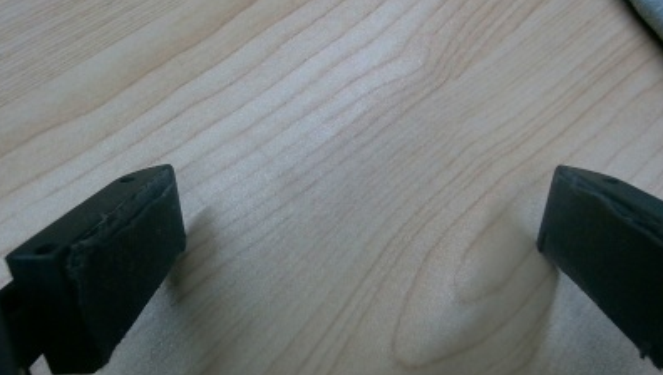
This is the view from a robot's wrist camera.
Estimate how far pixel (354, 282) lies from pixel (555, 131) in the physical scene. 7.7 cm
From this vantage point, how far off is pixel (590, 206)? 7.1 cm
Given pixel (354, 282) and pixel (621, 196), return the one farther from the camera. pixel (354, 282)
If I'm looking through this camera, how far away is pixel (555, 131)? 11.1 cm
How far does the camera sit from pixel (251, 357)? 8.8 cm
Report the depth value at pixel (566, 362). 8.9 cm
Pixel (452, 179) is how far from the camera? 10.5 cm
How far apart are pixel (452, 179) and pixel (566, 362) in real space, point to point? 5.3 cm
